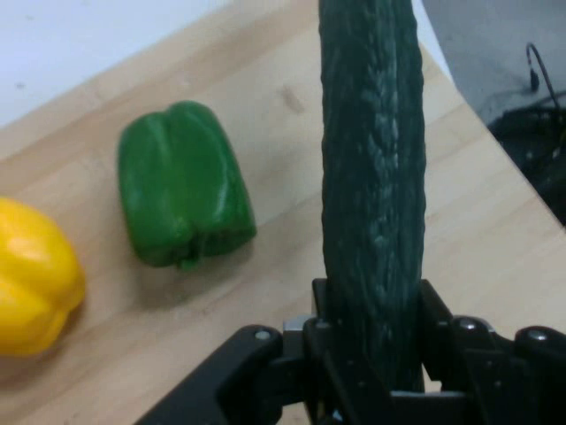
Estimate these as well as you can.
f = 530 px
Which has the larger depth value, the cucumber at (370, 178) or pixel (232, 50)?
Answer: pixel (232, 50)
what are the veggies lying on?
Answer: a light wooden board or tabletop
Which sits closer to the camera, pixel (87, 29) or pixel (8, 281), in this frame?
Answer: pixel (8, 281)
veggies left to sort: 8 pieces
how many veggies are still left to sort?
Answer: there are 8 pieces left to sort.
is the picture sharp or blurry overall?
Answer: blurry
Along the viewing direction, how far away is pixel (494, 167) (inches)?
Answer: approximately 13.1 in
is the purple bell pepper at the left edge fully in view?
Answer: it's yellow, and it's partly cut off
distance camera pixel (444, 105)
Measure in inches.
Answer: approximately 13.5 in
